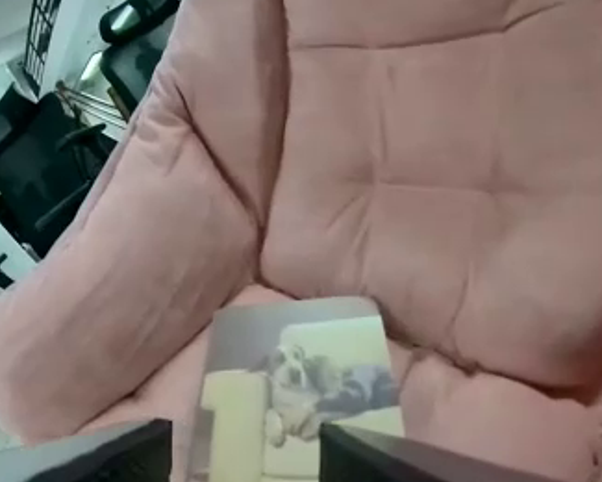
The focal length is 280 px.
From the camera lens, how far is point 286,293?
339 mm

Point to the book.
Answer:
[289, 434]

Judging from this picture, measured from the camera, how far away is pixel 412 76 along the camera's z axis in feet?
0.823

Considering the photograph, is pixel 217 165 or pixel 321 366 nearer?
pixel 321 366

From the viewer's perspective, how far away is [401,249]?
0.262 meters

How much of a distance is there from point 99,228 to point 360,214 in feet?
0.912

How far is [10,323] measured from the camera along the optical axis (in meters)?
0.174

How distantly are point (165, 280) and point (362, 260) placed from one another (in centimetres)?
20.5

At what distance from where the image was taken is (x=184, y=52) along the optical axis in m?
0.308

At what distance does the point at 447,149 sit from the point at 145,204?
29.9 centimetres

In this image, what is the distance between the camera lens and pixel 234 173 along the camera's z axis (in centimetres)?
33.8

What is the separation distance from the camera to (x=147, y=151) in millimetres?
296

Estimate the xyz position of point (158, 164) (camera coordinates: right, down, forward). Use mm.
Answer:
(-160, -93, 293)

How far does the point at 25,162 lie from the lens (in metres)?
0.817

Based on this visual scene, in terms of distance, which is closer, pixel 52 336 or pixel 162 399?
pixel 52 336

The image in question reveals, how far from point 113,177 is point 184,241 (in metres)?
0.129

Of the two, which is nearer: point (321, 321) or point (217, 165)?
point (321, 321)

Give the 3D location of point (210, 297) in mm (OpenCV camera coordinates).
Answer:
(-105, 65, 306)
